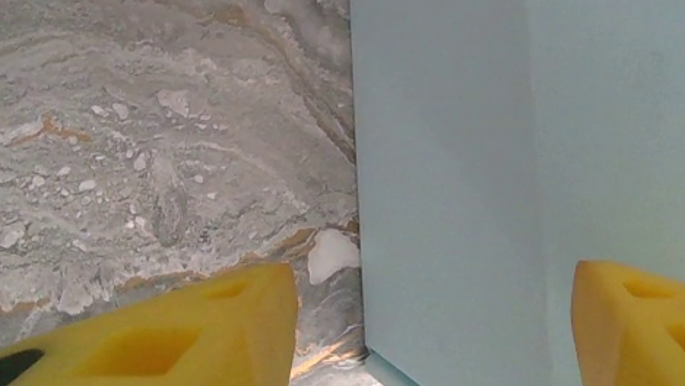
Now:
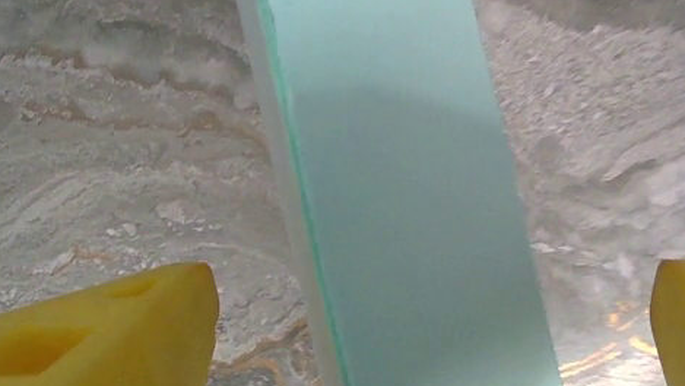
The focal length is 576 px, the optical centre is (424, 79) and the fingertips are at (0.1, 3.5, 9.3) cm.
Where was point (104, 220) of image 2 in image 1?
[91, 94]
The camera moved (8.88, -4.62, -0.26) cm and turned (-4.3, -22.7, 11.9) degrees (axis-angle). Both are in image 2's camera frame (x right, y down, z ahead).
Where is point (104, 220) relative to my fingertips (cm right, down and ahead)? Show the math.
In image 1: (91, 94)
Lens distortion: small
Without the rotation = (91, 94) rotated by (4.3, 22.7, -11.9) degrees = (353, 89)
Shift in x = 353 - 104 = 249 px
Pixels from centre = 353 - 424 = -71 px
Depth = (focal length * move right - pixels from centre * move ahead) / shift = (576 * 8.88 - (-71) * (-0.26)) / 249 = (5114.88 - 18.46) / 249 = 5096.42 / 249 = 20.5 cm
Right of the camera ≈ -11.6 cm
Down from the camera ≈ 5.0 cm
From the fingertips = (right, down, depth) - fingertips = (-11.6, 5.0, 20.5) - (0.1, 3.5, 9.3) = (-11.7, 1.5, 11.2) cm
Would closing now pinch that exact spot? no
